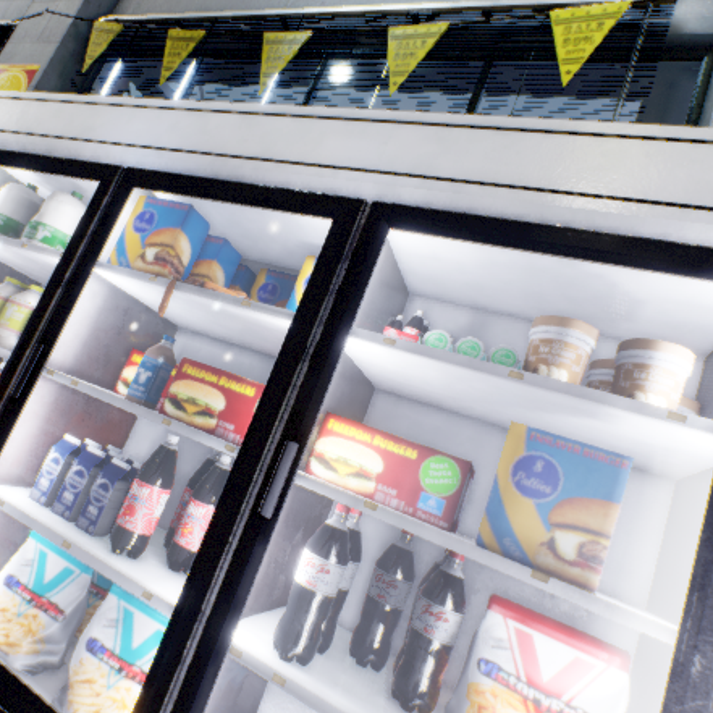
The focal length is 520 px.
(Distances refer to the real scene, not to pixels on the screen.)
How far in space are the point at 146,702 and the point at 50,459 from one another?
0.91 metres

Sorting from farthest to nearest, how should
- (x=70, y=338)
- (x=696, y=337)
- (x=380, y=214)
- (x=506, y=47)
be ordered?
(x=506, y=47)
(x=70, y=338)
(x=696, y=337)
(x=380, y=214)

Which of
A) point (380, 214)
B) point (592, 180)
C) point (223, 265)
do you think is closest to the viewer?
point (592, 180)

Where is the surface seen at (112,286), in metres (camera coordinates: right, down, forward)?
(-0.98, -0.28, 1.97)

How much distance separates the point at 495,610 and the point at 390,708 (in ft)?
1.17

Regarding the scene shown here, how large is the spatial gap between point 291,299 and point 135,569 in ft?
3.31

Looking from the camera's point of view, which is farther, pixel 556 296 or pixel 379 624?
pixel 556 296

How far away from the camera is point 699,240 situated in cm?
128

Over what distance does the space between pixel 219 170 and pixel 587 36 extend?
1992 mm

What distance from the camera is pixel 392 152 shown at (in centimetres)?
155

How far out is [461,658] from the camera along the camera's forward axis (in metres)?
1.71

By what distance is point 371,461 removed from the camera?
1.55m

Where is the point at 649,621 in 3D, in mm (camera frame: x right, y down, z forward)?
(569, 523, 1107)

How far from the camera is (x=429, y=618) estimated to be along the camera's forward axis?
1.38m

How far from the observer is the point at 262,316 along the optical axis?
1600mm

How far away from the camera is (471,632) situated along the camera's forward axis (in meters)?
1.73

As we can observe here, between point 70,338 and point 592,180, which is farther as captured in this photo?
point 70,338

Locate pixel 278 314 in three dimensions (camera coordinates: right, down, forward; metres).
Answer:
(-0.24, -0.13, 1.54)

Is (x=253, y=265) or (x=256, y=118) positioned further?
(x=253, y=265)

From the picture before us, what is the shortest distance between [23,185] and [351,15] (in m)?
2.25

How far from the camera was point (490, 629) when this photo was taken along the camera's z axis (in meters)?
1.36

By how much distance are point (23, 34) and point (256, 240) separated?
3.82 m

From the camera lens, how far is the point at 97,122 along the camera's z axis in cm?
199
